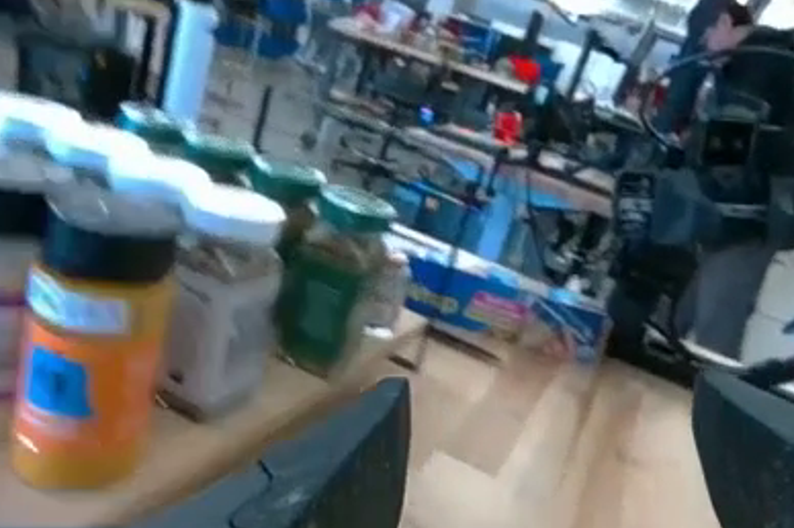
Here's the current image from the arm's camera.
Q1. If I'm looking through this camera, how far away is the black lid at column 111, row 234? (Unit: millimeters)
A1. It's roughly 227 mm from the lens.

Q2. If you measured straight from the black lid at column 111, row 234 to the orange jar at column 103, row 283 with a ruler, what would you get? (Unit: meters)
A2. Around 0.018 m.

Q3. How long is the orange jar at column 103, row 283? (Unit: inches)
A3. That's around 4.5 in.

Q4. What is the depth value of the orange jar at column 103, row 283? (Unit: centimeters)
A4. Roughly 23.0 cm.

